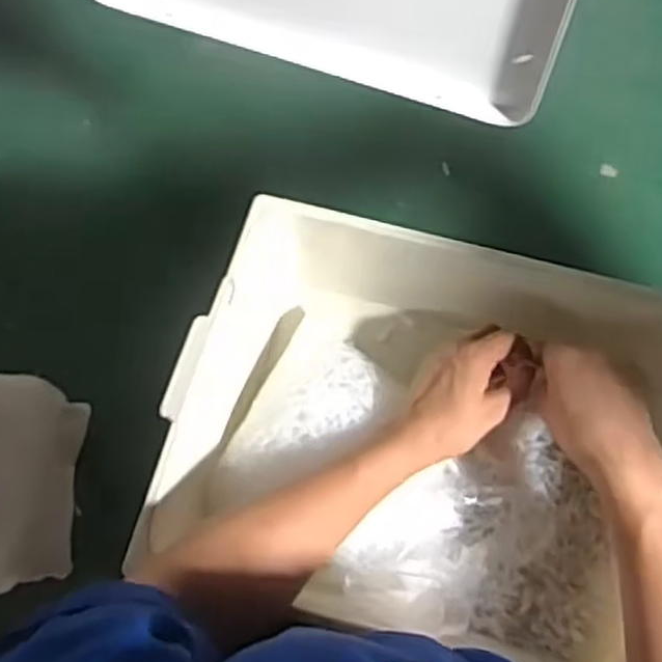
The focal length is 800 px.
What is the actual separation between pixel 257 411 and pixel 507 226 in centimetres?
83.4

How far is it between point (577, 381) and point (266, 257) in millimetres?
246

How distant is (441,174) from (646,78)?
0.36 m

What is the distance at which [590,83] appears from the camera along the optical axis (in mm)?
1257

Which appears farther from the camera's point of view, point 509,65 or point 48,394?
point 48,394

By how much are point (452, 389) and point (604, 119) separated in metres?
0.85

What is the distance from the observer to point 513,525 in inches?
24.11

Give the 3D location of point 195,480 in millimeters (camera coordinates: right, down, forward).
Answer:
(-99, 110, 612)

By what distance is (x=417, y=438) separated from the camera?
0.57 metres

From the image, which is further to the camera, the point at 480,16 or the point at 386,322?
the point at 386,322

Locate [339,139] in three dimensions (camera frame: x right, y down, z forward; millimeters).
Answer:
(16, -322, 1330)

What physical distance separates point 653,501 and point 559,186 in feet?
2.95

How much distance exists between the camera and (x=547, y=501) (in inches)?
24.43

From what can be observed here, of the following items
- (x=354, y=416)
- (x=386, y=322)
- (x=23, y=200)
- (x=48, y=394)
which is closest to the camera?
(x=354, y=416)

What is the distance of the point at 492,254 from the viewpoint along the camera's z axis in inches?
23.11

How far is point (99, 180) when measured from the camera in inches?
51.14

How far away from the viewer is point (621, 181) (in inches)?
49.27

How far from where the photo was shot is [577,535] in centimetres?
61.5

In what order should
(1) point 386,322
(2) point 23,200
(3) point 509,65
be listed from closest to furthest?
1. (3) point 509,65
2. (1) point 386,322
3. (2) point 23,200

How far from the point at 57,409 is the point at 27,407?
0.112 feet

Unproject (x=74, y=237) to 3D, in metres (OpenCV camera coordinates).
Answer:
(-0.407, -0.152, 1.297)

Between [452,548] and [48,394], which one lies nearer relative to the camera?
[452,548]

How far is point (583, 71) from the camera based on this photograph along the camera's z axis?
1262 millimetres
